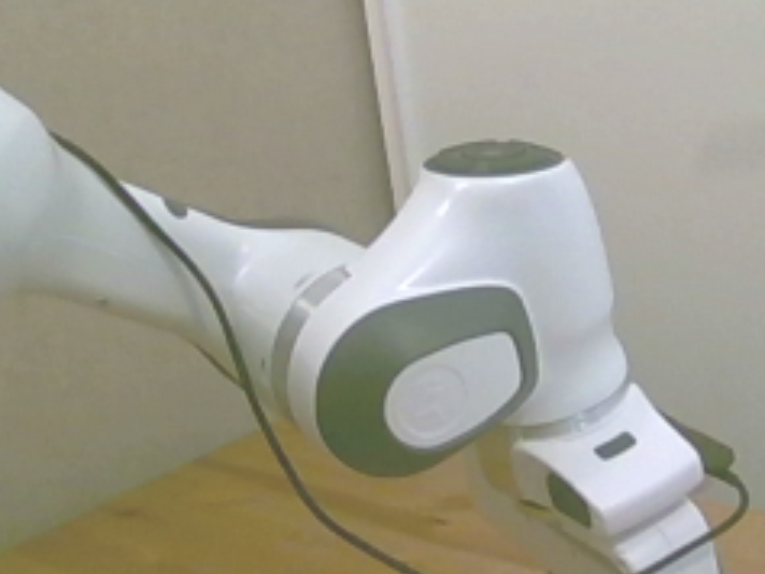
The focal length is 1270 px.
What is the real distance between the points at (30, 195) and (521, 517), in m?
0.358
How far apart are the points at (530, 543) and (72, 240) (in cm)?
31.2
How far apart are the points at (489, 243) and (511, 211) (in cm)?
1.8
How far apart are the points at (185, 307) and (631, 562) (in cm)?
24.9
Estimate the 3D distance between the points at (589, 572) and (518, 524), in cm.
7.3
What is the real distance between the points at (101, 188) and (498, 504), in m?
0.303
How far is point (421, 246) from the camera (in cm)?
57.7
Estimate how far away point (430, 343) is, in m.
0.553
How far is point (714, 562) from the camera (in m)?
0.618
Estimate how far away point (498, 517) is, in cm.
75.5
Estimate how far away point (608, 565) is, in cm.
64.5
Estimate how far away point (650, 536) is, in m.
0.607
